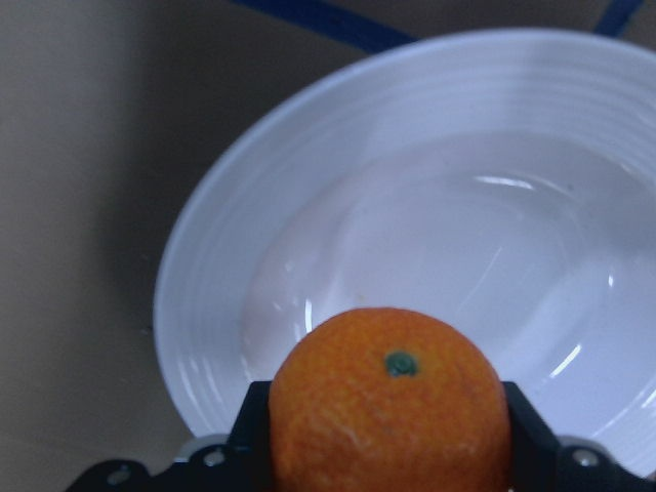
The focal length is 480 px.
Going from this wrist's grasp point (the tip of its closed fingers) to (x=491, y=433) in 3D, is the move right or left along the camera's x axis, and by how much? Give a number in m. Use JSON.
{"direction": "right", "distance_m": 0.029}

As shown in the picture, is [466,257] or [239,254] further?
[466,257]

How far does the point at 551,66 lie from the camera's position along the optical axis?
0.136m

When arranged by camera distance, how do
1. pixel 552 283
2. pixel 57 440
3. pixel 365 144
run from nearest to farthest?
1. pixel 365 144
2. pixel 552 283
3. pixel 57 440

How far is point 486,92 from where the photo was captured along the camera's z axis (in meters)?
0.141

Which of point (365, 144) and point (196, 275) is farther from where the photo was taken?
point (196, 275)

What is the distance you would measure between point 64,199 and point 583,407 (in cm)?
24.0

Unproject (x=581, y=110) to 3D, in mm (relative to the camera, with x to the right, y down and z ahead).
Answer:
(76, -42, 144)

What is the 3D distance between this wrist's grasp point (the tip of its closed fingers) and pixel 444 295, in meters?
0.068

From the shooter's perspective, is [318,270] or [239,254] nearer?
[239,254]

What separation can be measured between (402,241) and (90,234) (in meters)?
0.130

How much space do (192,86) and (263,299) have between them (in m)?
0.085

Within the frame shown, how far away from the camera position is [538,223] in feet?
0.602

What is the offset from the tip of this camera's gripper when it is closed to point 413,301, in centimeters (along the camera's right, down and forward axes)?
(2.3, -3.4, 4.5)

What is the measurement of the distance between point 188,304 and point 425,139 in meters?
0.105

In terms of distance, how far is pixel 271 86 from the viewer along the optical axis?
17.2 centimetres

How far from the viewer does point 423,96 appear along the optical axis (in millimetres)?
141

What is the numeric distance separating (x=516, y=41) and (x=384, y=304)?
0.114m

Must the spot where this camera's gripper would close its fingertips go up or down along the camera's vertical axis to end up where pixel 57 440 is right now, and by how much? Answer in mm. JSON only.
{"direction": "down", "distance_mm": 47}

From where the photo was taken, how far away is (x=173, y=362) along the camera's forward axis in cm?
19.0

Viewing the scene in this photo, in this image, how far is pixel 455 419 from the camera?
11.8 centimetres

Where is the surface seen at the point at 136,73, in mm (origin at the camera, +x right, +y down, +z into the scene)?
(-69, -63, 170)

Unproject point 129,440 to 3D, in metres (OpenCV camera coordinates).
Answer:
(-0.108, 0.104, 0.256)

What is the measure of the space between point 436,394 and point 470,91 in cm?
8.7

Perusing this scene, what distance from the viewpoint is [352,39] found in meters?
0.164

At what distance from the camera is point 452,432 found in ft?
0.381

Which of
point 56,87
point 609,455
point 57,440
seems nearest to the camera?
point 609,455
